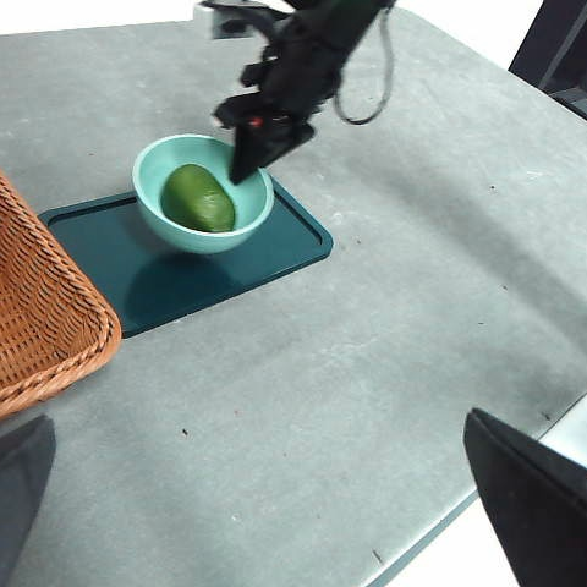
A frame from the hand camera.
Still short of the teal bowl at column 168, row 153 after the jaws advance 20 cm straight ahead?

yes

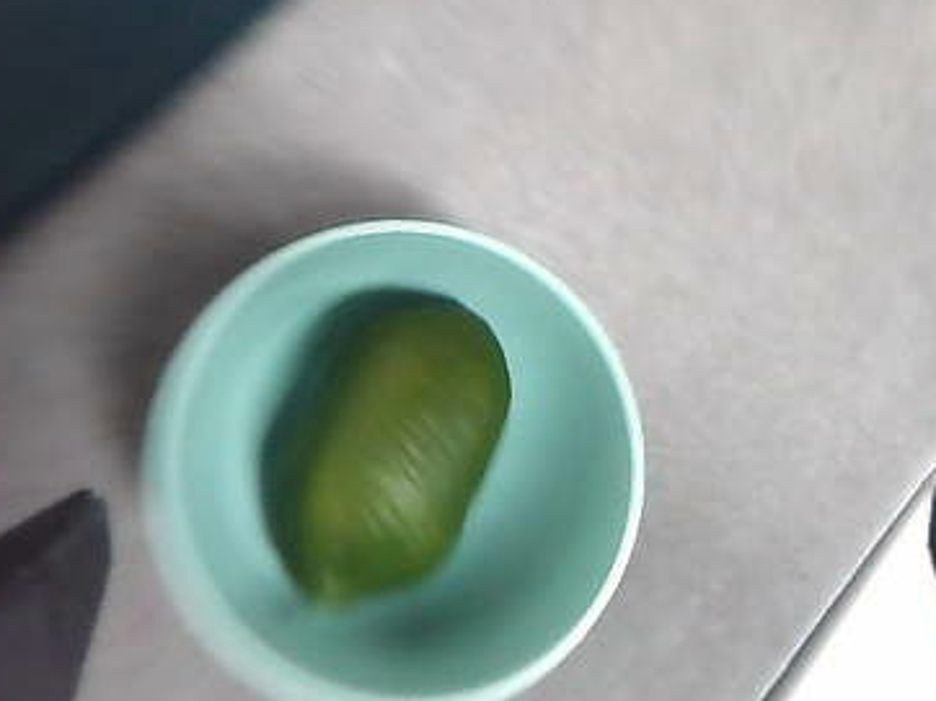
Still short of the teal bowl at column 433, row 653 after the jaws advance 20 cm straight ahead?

no

